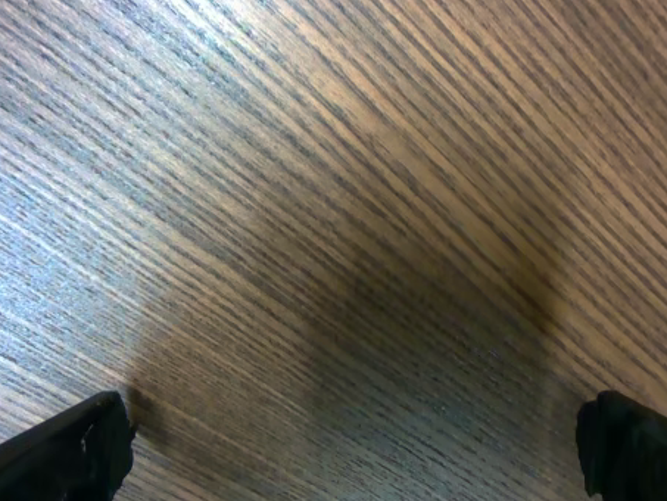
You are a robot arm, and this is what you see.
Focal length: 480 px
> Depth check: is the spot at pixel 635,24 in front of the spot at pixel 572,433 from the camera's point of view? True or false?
true
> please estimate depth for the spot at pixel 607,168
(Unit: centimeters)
9.8 cm
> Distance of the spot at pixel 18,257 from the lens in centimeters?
9.8 cm
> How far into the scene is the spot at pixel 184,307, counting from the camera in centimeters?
10.1 cm
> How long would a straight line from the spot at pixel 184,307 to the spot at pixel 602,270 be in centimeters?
9.2 cm
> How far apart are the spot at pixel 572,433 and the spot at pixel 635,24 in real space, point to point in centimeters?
9.3 cm
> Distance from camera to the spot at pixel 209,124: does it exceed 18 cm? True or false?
false
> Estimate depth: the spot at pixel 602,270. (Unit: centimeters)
10.4 cm
